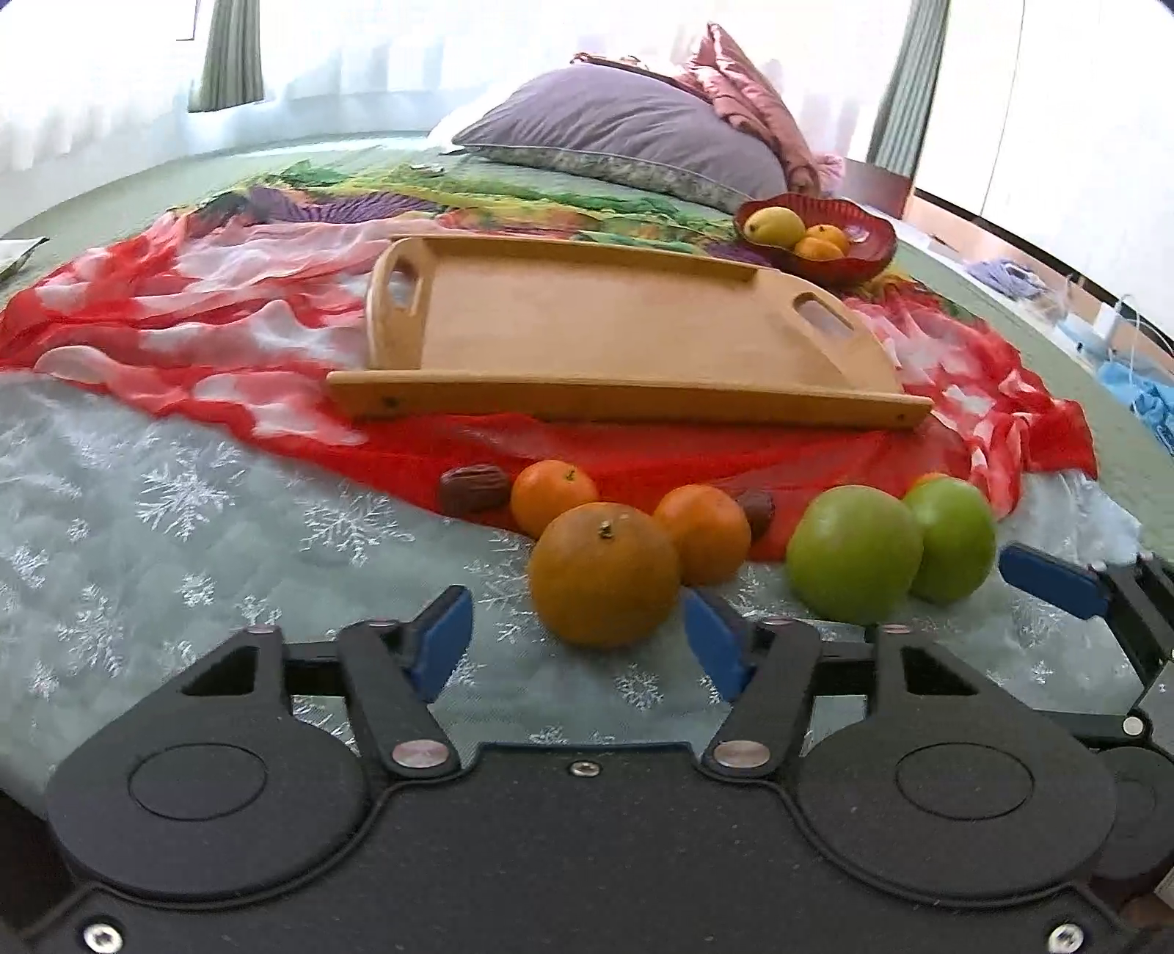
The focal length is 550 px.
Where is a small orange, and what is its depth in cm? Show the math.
Position in the image: (548, 488)
Opposite edges: (513, 515), (581, 471)
Apparent span = sqrt((581 - 513)**2 + (515 - 471)**2) = 81 px
Actual span ~ 3.2 cm
Depth = focal length * actual span / apparent span = 550 * 3.2 / 81 = 21.7 cm
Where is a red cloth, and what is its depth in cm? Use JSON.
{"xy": [226, 326], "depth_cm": 27.9}
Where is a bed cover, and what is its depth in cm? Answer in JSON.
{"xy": [148, 538], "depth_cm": 17.2}
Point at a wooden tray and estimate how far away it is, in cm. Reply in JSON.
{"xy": [532, 326], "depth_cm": 34.9}
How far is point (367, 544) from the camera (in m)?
0.194
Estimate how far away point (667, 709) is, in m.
0.162
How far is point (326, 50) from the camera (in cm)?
118.6
